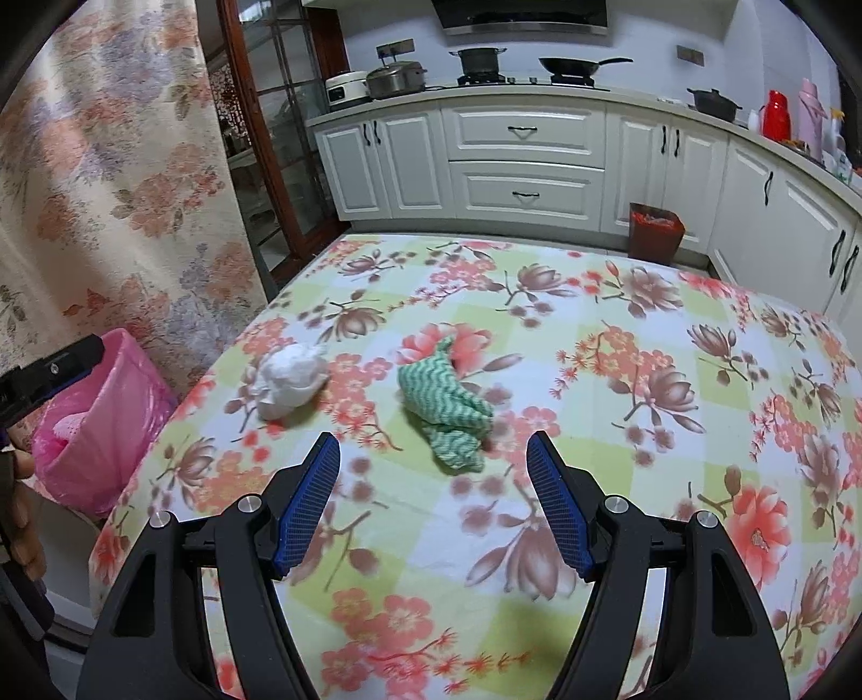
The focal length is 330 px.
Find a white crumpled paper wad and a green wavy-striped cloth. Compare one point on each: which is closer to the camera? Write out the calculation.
White crumpled paper wad: at (290, 380), depth ≈ 23.5 cm
Green wavy-striped cloth: at (447, 411), depth ≈ 20.1 cm
Compare the depths: 20.1 < 23.5
Closer: green wavy-striped cloth
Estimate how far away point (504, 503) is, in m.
0.181
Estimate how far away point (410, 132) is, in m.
1.360
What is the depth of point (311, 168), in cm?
181.1
